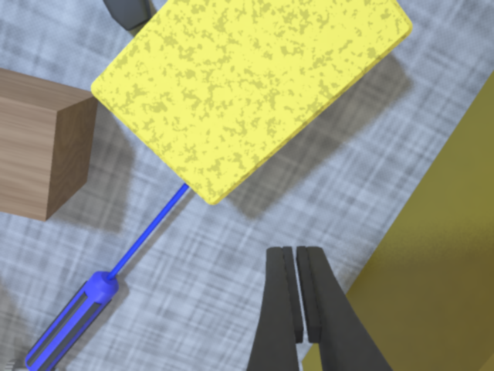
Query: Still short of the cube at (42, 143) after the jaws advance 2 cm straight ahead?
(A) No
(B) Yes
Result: (B)
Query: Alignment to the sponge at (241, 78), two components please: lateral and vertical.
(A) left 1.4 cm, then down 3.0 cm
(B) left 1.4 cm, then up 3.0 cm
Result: (B)
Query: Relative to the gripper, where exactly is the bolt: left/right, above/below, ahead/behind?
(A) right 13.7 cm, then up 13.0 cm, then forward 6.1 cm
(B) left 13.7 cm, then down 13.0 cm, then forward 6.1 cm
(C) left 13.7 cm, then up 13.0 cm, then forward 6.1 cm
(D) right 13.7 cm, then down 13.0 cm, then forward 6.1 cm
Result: (B)
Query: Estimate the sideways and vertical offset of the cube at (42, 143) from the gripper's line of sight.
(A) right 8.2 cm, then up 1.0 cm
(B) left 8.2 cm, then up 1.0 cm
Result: (B)
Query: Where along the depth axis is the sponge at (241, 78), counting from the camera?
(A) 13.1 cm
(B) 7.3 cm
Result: (A)
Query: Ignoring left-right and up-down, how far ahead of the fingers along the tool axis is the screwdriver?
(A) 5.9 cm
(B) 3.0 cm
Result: (A)
